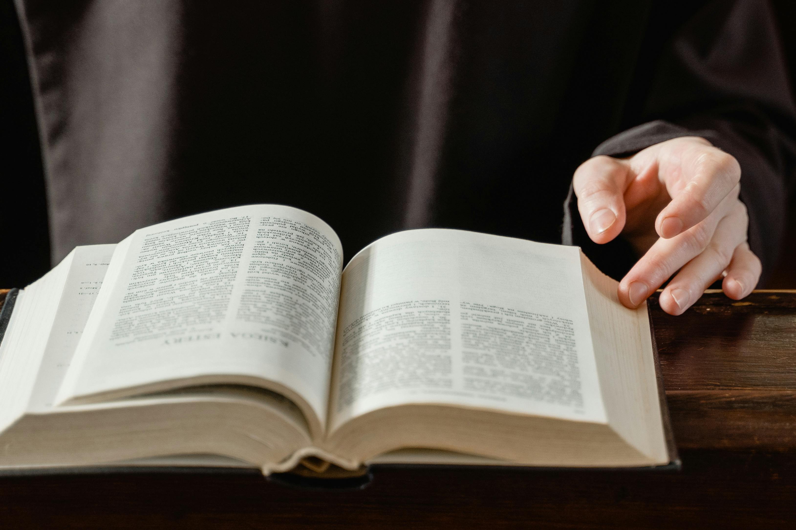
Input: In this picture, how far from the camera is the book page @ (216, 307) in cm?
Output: 32.4 centimeters or so.
